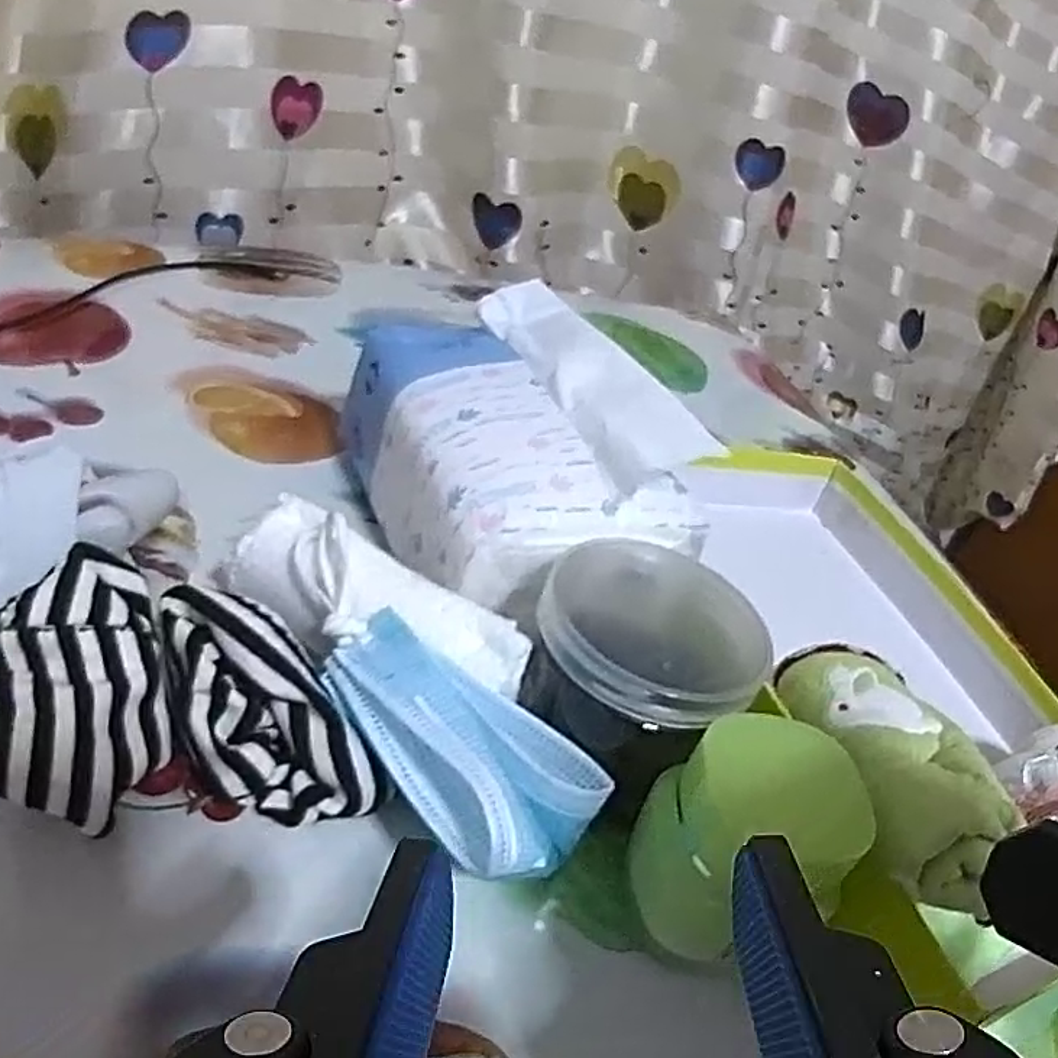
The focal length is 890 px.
How big is the blue face mask along its longest side? Give it in cm. Write numbers in words. Answer: Eight centimetres.
How far from the camera would you say the striped cloth at (x=267, y=735) is? Give it in cm. Write numbers in words. Answer: Twenty-two centimetres.
